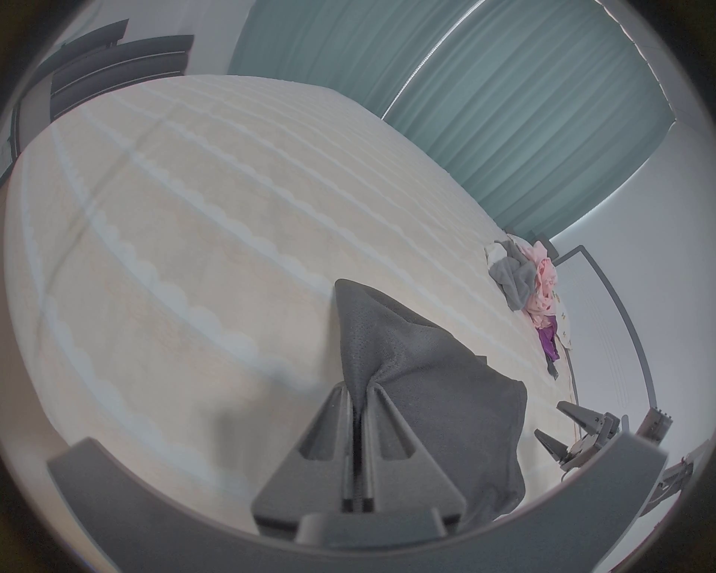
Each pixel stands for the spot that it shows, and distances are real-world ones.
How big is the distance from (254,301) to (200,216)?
9.3cm

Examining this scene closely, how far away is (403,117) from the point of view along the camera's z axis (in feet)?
3.570

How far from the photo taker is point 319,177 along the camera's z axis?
0.246 meters

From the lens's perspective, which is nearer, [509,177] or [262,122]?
[262,122]

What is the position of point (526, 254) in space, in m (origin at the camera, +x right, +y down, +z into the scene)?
(0.484, -0.092, 0.439)

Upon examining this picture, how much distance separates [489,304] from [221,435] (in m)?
0.435

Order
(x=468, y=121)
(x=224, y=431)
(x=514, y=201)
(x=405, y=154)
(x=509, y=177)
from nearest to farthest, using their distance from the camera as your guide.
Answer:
1. (x=224, y=431)
2. (x=405, y=154)
3. (x=468, y=121)
4. (x=509, y=177)
5. (x=514, y=201)

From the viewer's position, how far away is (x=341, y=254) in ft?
0.640

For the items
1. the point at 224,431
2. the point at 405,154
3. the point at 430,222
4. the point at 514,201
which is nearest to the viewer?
the point at 224,431

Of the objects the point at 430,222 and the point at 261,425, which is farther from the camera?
the point at 430,222

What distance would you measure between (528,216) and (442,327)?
5.892 ft

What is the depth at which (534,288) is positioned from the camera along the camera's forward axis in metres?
0.422

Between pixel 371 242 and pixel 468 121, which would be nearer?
pixel 371 242

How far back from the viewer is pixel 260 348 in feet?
0.382

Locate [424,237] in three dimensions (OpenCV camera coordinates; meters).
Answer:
(0.117, -0.084, 0.317)

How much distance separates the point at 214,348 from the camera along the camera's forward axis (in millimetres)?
101

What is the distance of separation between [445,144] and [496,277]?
125.7 cm

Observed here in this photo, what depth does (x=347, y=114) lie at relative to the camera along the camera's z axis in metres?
0.578

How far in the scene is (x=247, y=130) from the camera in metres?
0.222

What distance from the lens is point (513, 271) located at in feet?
1.388

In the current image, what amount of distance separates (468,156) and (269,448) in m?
1.712

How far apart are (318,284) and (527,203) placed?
1855 millimetres

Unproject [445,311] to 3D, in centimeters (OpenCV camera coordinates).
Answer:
(11.8, 3.4, 24.4)
